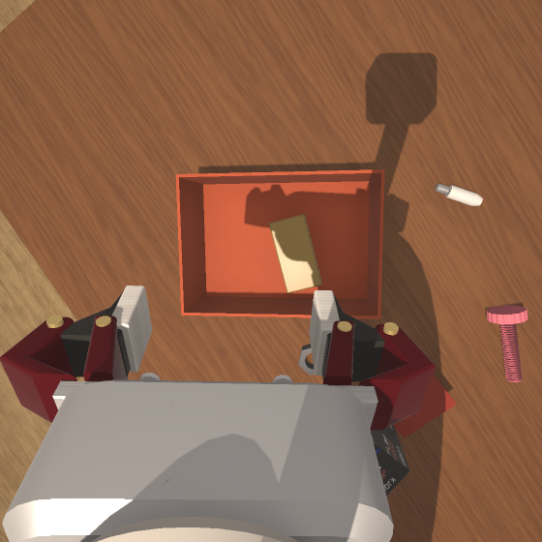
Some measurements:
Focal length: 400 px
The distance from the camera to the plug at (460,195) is 42.9 centimeters.
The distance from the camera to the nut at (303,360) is 47.0 centimeters.
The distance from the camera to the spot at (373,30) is 43.0 centimeters.
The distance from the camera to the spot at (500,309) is 44.0 centimeters.
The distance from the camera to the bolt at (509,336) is 43.1 centimeters.
